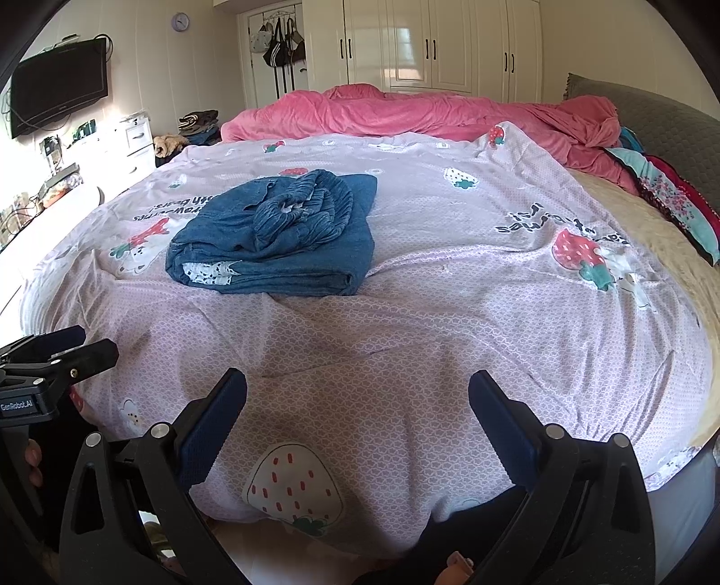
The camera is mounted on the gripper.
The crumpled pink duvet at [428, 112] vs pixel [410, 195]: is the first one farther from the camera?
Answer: Yes.
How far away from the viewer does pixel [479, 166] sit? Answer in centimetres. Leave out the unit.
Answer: 46.4
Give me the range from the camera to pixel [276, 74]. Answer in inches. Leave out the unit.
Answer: 95.1
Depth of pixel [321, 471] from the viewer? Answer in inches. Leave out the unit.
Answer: 5.2
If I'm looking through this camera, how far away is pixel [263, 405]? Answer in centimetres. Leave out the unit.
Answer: 14.6
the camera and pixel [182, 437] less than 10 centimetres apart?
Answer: Yes.
